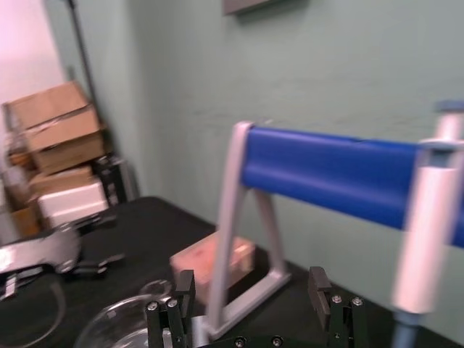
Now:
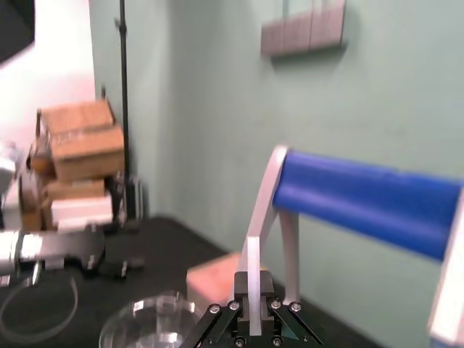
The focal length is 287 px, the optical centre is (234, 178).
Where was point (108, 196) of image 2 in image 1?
[97, 182]
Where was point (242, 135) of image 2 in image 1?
[217, 103]
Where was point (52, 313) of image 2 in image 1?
[44, 316]
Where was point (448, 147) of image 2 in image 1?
[424, 93]
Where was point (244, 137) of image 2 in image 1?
[220, 104]
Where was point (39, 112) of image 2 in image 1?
[6, 104]
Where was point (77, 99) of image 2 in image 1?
[45, 84]
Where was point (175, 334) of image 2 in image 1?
hidden
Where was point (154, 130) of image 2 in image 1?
[129, 107]
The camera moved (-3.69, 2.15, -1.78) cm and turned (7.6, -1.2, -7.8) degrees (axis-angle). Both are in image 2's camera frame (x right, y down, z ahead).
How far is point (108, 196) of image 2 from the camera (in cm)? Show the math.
Match in image 1: (97, 182)
Lens distortion: small
With the camera's turn undone = (97, 182) rotated by (-7.6, 1.2, 7.8) degrees = (102, 202)
Disparity in x = 102 - 108 = -6 px, too small to triangulate
Estimated depth ≈ 167.3 cm
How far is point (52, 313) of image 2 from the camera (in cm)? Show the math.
Match in image 1: (44, 316)
Lens distortion: small
With the camera's turn undone = (44, 316) rotated by (-7.6, 1.2, 7.8) degrees = (19, 334)
Disparity in x = 19 - 52 = -33 px
Pixels from centre = 19 - 234 = -215 px
Depth = (focal length × move right - pixels from centre × move ahead) / disparity = (287 × (-3.69) - (-215) × (-1.78)) / (-33) = (-1059.03 - 382.7) / (-33) = -1441.73 / (-33) = 43.7 cm
